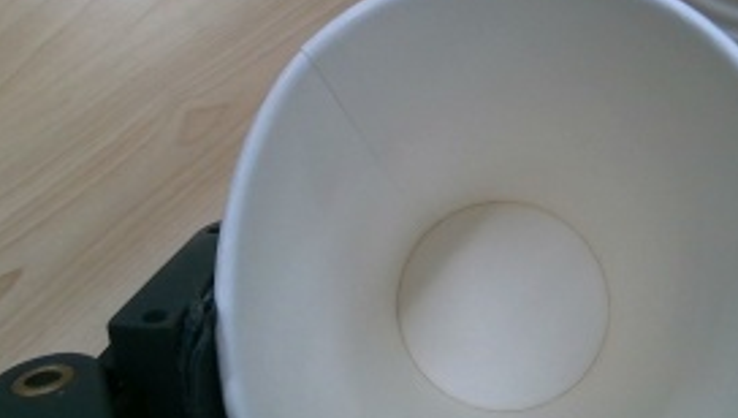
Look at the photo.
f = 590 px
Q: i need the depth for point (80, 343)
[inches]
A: That's 7.2 in.
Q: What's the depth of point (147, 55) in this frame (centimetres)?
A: Approximately 22.3 cm.
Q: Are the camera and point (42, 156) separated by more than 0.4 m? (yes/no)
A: No
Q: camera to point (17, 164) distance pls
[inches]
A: About 8.1 in.
